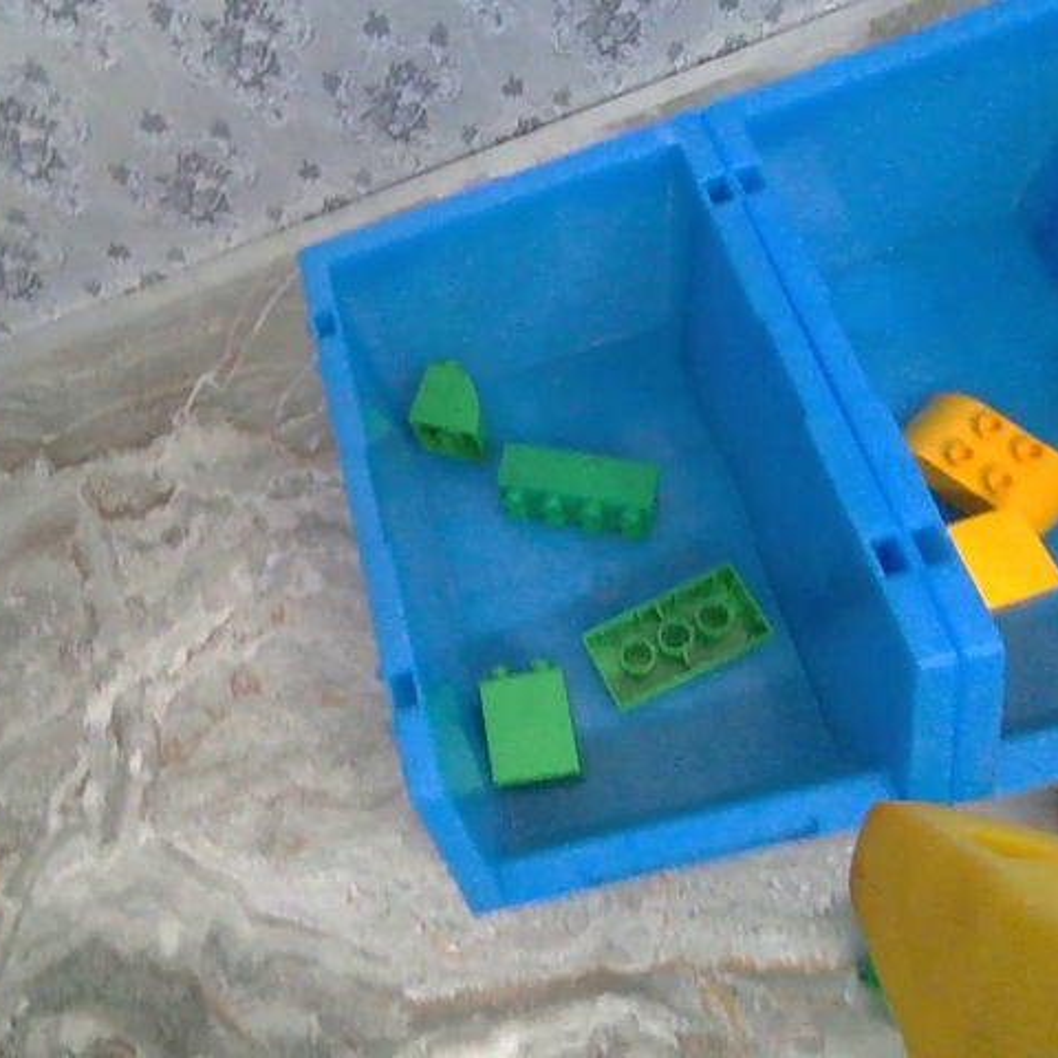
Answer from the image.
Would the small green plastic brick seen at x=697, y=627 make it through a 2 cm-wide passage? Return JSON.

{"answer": false}

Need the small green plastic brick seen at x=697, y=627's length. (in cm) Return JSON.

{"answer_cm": 6.4}

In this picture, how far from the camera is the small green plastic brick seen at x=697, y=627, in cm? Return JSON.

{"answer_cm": 32.8}

